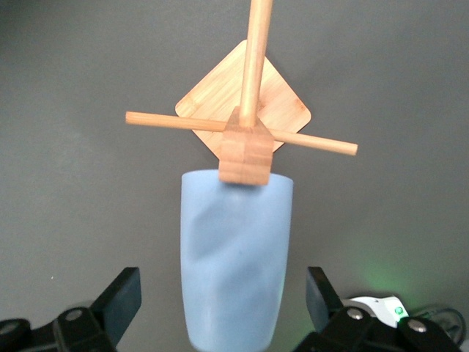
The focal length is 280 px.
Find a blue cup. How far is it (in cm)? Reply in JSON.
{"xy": [235, 225], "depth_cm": 15.7}
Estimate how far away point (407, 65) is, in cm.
44.2
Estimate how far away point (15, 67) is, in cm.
44.2
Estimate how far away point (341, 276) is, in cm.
54.5
